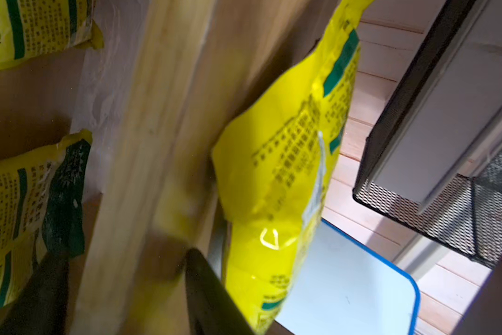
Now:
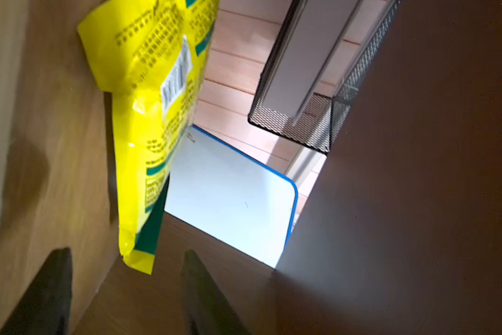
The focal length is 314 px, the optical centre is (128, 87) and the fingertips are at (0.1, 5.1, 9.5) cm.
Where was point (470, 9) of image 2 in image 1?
out of view
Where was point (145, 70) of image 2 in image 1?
[282, 193]
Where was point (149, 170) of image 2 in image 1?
[266, 305]
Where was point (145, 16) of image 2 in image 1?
[288, 125]
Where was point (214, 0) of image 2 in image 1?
[352, 81]
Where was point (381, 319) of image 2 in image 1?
out of view
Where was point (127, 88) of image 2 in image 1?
[259, 217]
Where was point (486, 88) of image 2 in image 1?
out of view
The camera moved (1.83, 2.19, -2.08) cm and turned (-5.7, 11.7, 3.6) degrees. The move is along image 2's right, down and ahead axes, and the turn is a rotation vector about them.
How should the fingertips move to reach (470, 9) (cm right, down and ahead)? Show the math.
Same point in image 1: out of view, so can't triangulate
Depth: about 15.5 cm
Right of the camera: about 17.0 cm
Down from the camera: about -3.6 cm
From the fingertips = (right, down, depth) - fingertips = (17.0, -3.6, 15.5) - (0.1, 5.1, 9.5) = (16.9, -8.7, 6.0) cm
If I closed now, would that point be between the fingertips? no
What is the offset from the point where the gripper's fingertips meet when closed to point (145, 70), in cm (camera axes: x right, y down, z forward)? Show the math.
Same point in image 1: (282, 193)
Lens distortion: small, but non-square pixels can throw off triangulation
Depth: about 11.4 cm
Right of the camera = (x - centre x) * depth / focal length = (145 - 128) * 11.4 / 314 = 0.6 cm
Down from the camera = (y - centre y) * depth / focal length = (70 - 87) * 11.4 / 314 = -0.6 cm
From the fingertips = (right, down, depth) - fingertips = (0.6, -0.6, 11.4) - (0.1, 5.1, 9.5) = (0.5, -5.7, 1.9) cm
If I closed now, would that point be between the fingertips? no
